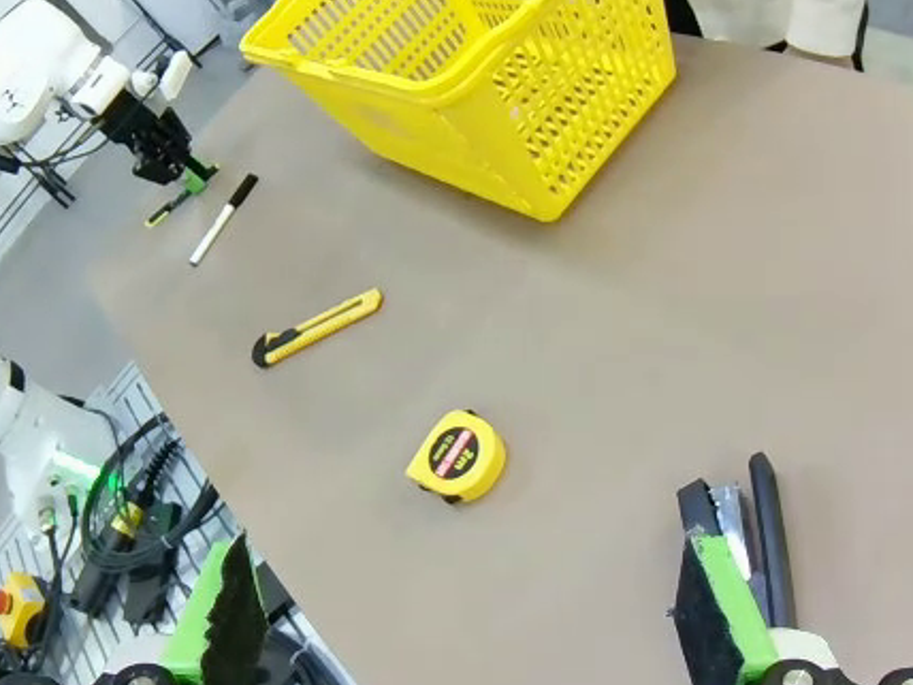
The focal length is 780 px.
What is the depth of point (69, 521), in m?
0.915
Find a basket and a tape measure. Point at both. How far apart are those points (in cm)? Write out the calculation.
Basket: at (481, 65), depth: about 46.9 cm
Tape measure: at (461, 459), depth: about 51.5 cm
Offset in the image plane: about 25.4 cm
Depth offset = 51.5 - 46.9 = 4.6 cm
Distance = sqrt(offset in the image plane^2 + depth offset^2) = sqrt(25.4^2 + 4.6^2) = 25.8 cm
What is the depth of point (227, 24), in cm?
409.4
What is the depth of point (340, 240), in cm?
76.7
